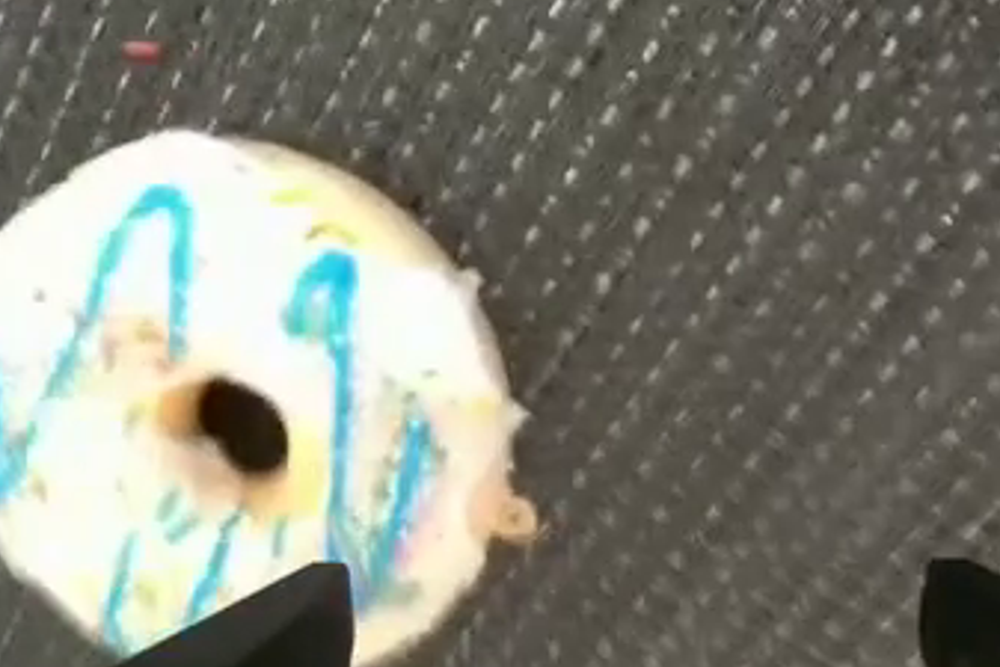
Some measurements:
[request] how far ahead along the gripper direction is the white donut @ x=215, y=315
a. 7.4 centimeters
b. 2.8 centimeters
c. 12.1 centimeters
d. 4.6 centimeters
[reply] b
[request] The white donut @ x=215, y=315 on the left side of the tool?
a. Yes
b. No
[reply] a
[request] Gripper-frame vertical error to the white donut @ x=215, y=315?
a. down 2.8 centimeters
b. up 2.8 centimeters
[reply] b
